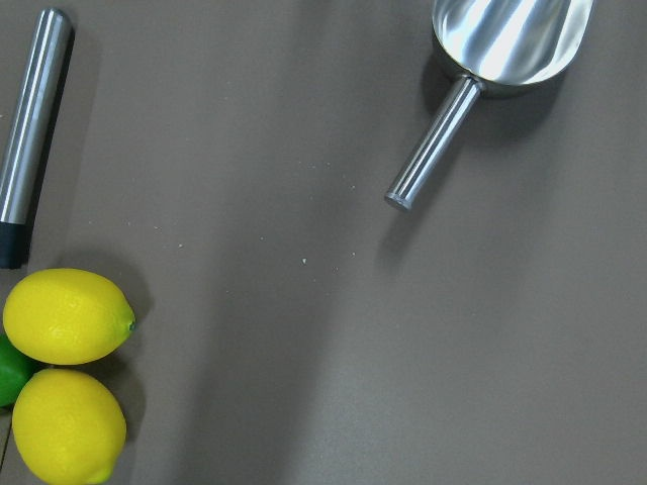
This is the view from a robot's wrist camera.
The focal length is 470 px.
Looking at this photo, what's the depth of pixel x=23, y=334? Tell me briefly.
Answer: Pixel x=23, y=334 has a depth from the camera of 31.0 cm.
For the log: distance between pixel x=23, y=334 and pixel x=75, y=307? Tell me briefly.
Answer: Pixel x=23, y=334 and pixel x=75, y=307 are 3.8 cm apart.
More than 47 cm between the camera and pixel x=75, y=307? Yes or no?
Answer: no
